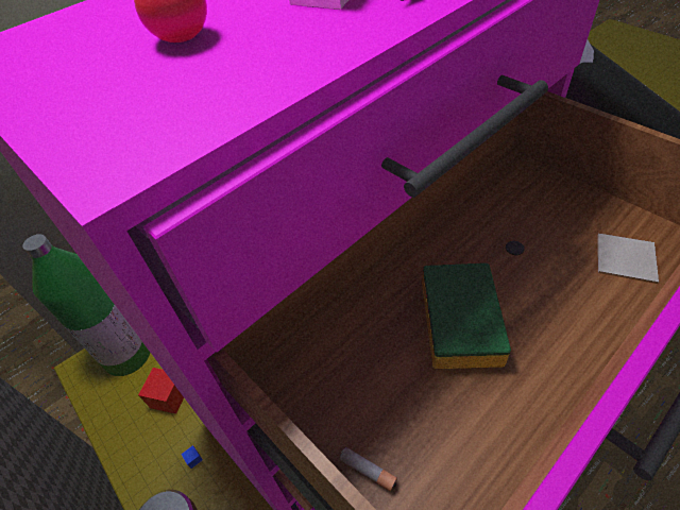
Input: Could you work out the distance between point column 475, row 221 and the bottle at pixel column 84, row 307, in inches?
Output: about 22.7 in
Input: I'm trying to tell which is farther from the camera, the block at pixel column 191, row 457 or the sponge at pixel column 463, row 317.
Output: the block
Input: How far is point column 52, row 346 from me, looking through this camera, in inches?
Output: about 74.3 in
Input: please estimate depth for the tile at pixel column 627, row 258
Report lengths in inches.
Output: about 18.4 in
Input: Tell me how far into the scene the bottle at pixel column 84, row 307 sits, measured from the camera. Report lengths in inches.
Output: about 28.4 in
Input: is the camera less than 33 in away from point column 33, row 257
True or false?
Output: true
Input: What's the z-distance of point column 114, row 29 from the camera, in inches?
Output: about 13.1 in
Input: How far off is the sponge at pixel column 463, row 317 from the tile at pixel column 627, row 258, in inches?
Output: about 7.5 in
